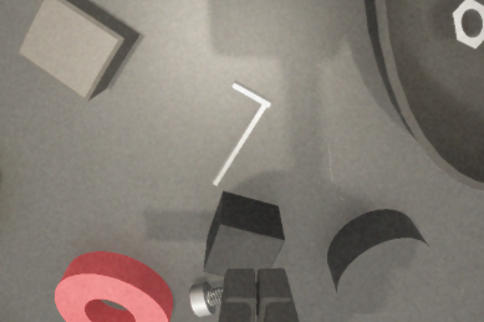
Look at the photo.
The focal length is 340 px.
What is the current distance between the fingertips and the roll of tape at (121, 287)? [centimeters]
8.2 centimeters
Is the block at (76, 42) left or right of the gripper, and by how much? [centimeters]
left: 6.4 centimeters
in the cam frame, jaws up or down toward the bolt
down
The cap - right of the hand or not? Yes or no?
yes
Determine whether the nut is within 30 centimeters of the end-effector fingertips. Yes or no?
yes
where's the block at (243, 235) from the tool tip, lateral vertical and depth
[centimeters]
left: 0.4 centimeters; up: 0.7 centimeters; forward: 2.0 centimeters
